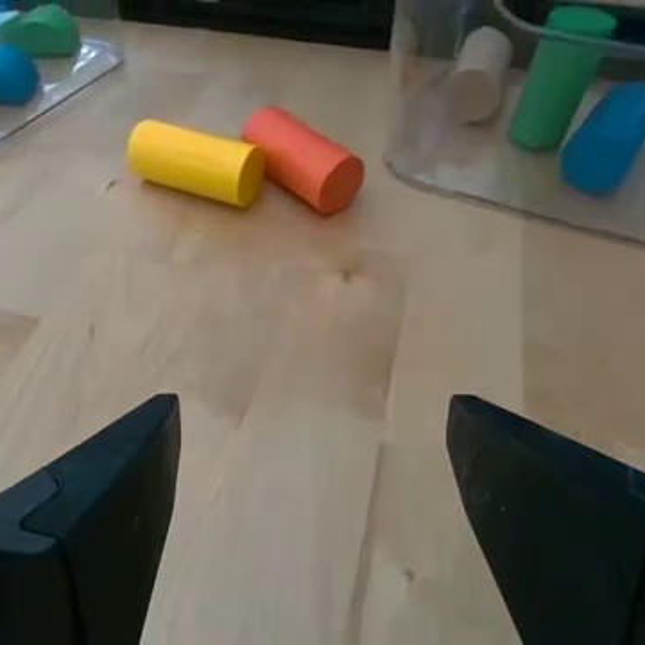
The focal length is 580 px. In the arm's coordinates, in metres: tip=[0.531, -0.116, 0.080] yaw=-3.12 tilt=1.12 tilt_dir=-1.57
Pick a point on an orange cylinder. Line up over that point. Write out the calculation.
Orange cylinder: pixel (305, 158)
Spot straight below the gripper: (283, 589)
Offset right in the picture: about 0.014 m
Offset up in the picture: about 0.180 m
Picture right, in the arm's axes = (cos(yaw), sin(yaw)) = (cos(-3.12), sin(-3.12)) = (-1.000, -0.022)
Picture up, in the arm's axes = (-sin(yaw), cos(yaw)) = (0.022, -1.000)
Move = offset right * picture right + offset up * picture up = 0.014 * (-1.000, -0.022) + 0.180 * (0.022, -1.000) = (-0.010, -0.180) m
Target = tip + move = (0.531, -0.116) + (-0.010, -0.180) = (0.521, -0.296) m
Length of the move = sqrt((-0.010)^2 + (-0.180)^2) = 0.180 m
Lined up to begin with (within 0.02 m)? 0.180 >= 0.02, so no
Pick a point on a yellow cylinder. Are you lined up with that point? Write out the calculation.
Yellow cylinder: pixel (196, 163)
Spot straight below the gripper: (283, 589)
Offset right in the picture: about -0.037 m
Offset up in the picture: about 0.181 m
Picture right, in the arm's axes = (cos(yaw), sin(yaw)) = (cos(-3.12), sin(-3.12)) = (-1.000, -0.022)
Picture up, in the arm's axes = (-sin(yaw), cos(yaw)) = (0.022, -1.000)
Move = offset right * picture right + offset up * picture up = -0.037 * (-1.000, -0.022) + 0.181 * (0.022, -1.000) = (0.041, -0.180) m
Target = tip + move = (0.531, -0.116) + (0.041, -0.180) = (0.572, -0.296) m
Length of the move = sqrt(0.041^2 + (-0.180)^2) = 0.185 m
Lined up (within 0.02 m)? 0.185 >= 0.02, so no
